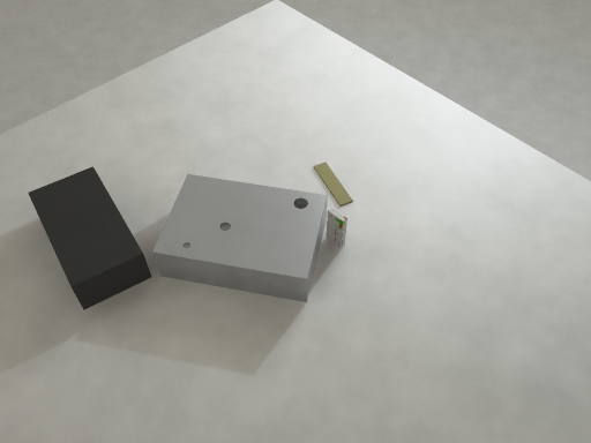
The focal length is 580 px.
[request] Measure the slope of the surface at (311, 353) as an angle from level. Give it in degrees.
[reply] 0°.
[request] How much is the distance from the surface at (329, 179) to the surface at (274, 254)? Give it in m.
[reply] 0.186 m.
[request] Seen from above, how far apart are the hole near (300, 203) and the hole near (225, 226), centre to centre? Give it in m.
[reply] 0.099 m.
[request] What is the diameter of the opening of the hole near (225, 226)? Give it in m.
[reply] 0.013 m.
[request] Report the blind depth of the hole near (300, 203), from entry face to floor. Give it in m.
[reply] 0.012 m.
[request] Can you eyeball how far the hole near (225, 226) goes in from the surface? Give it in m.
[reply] 0.005 m.
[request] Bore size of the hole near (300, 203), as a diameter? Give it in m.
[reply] 0.018 m.
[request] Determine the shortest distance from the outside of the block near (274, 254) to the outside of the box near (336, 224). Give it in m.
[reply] 0.005 m.
